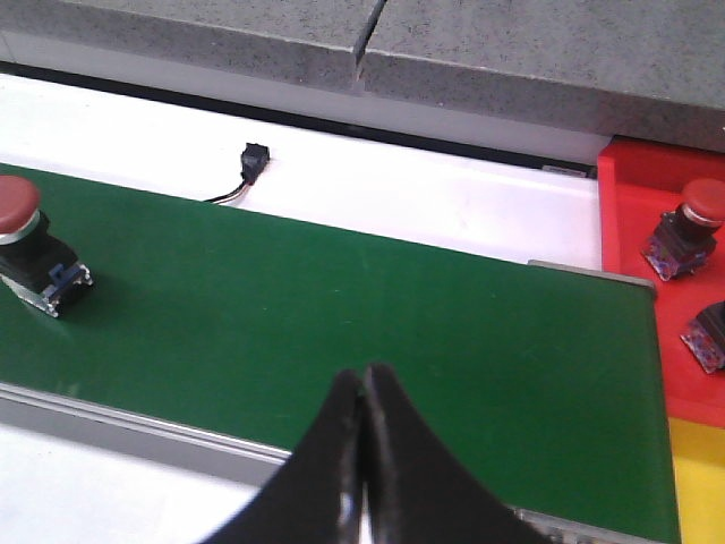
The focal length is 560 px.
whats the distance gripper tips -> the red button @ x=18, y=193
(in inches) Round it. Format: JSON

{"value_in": 9}

